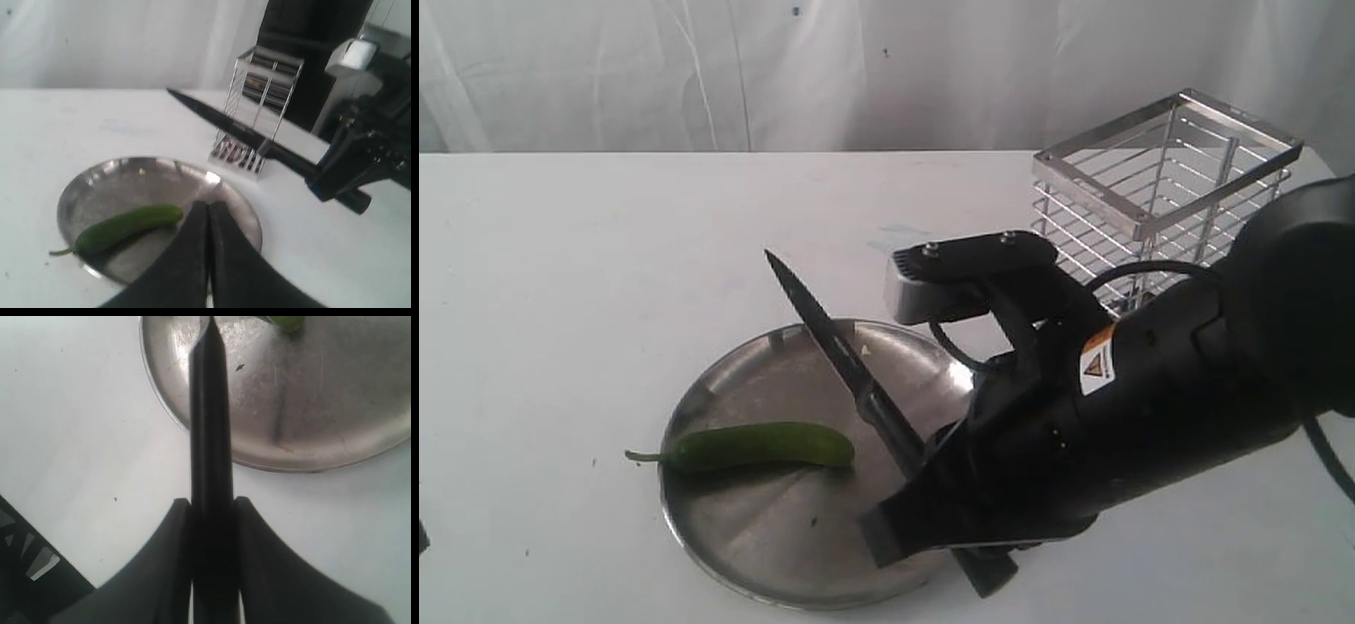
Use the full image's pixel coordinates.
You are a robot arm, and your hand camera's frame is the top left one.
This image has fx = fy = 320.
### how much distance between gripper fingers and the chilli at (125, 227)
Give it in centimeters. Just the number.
26.7

